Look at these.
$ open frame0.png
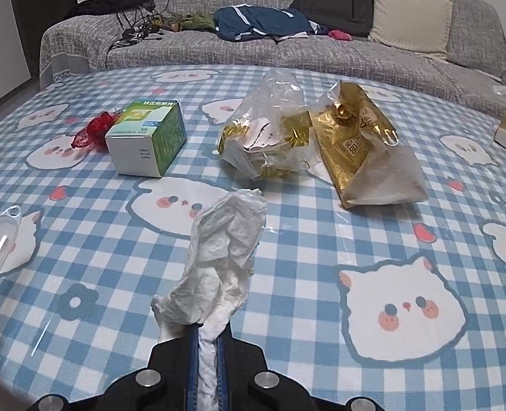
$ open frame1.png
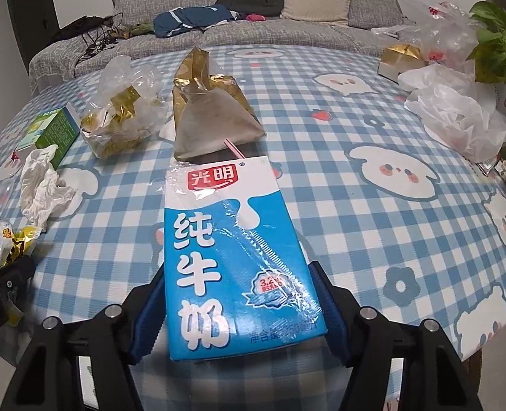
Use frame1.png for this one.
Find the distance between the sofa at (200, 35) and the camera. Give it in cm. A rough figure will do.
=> Maybe 80 centimetres.
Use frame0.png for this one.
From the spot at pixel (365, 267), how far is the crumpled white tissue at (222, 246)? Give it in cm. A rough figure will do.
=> Best guess: 14 centimetres.
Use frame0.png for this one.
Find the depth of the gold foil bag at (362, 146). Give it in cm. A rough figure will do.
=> About 26 centimetres from the camera.
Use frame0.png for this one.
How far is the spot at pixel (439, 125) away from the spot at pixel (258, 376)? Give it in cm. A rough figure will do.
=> Close to 50 centimetres.
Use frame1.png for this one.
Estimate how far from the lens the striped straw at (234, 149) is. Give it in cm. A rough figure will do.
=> Approximately 18 centimetres.
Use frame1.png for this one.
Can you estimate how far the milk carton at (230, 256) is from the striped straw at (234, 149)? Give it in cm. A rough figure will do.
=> I'd say 10 centimetres.
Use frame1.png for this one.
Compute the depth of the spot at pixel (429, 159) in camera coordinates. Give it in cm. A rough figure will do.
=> Maybe 21 centimetres.
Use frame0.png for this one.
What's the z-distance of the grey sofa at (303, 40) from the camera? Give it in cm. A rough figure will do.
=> The camera is 105 centimetres from the grey sofa at (303, 40).
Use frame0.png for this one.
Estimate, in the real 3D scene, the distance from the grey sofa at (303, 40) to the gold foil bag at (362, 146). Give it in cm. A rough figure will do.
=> About 98 centimetres apart.
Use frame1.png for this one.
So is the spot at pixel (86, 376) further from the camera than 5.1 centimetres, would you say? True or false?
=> true
